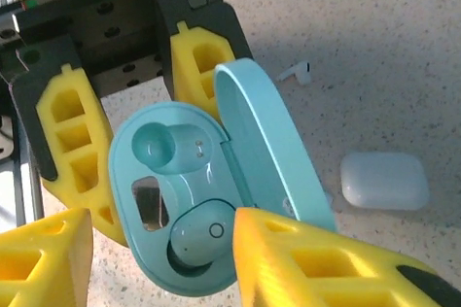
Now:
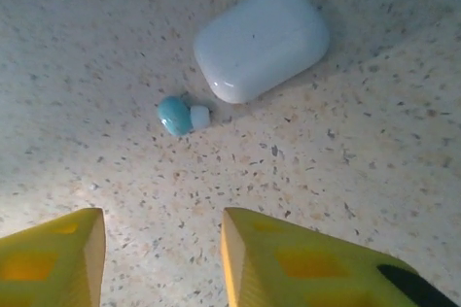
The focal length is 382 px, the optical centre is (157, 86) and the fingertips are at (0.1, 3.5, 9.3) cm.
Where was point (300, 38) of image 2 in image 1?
[412, 192]
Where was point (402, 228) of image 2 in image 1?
out of view
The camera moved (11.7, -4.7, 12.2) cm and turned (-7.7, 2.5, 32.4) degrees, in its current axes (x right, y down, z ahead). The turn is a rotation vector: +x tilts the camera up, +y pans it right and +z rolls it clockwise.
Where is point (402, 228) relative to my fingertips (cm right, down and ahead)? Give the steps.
In image 1: out of view, so can't triangulate
Depth by eye ≈ 15.9 cm
Right of the camera = (x - centre x) × depth / focal length = (402 - 157) × 15.9 / 382 = 10.2 cm
Down from the camera = (y - centre y) × depth / focal length = (228 - 86) × 15.9 / 382 = 5.9 cm
Offset = (right, down, depth) - fingertips = (10.2, 5.9, 15.9) - (0.1, 3.5, 9.3) = (10.1, 2.4, 6.6) cm
Would closing now pinch that exact spot? no
